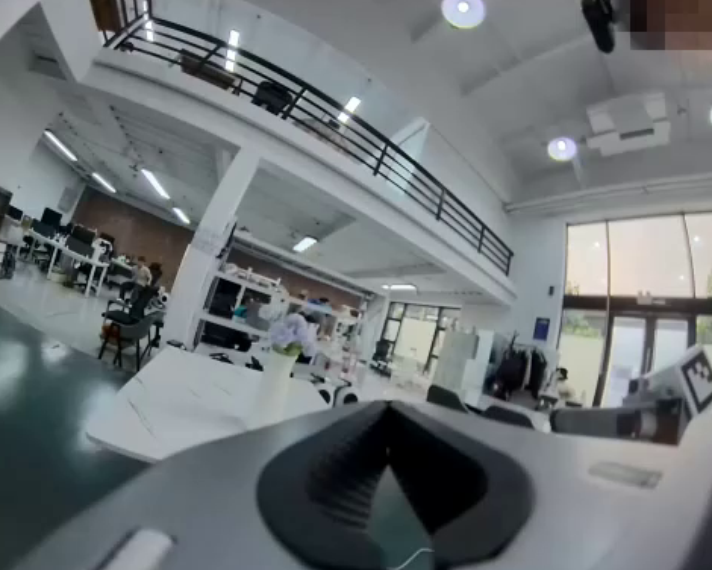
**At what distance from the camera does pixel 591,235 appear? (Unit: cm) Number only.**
340.4

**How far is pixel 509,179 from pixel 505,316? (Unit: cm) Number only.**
340.1

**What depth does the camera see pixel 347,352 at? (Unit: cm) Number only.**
294.1

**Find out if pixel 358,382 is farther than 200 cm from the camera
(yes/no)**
Yes

